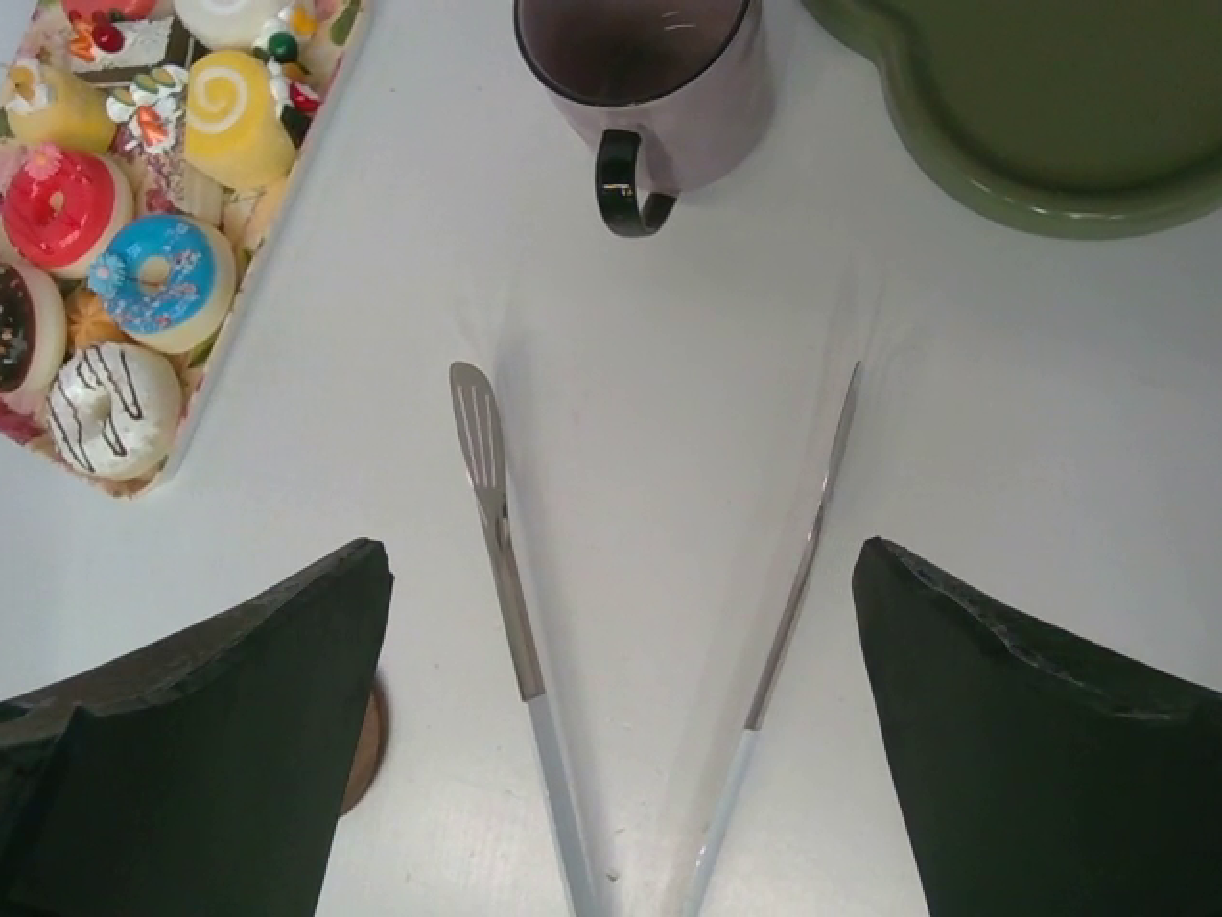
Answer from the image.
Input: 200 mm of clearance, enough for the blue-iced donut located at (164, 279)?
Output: yes
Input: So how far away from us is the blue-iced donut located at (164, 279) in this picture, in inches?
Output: 16 in
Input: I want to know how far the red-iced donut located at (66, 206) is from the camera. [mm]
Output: 420 mm
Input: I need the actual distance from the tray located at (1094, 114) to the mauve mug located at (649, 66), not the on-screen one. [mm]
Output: 178 mm
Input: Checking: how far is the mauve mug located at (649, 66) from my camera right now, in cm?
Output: 35 cm
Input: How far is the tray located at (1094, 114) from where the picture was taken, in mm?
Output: 320 mm
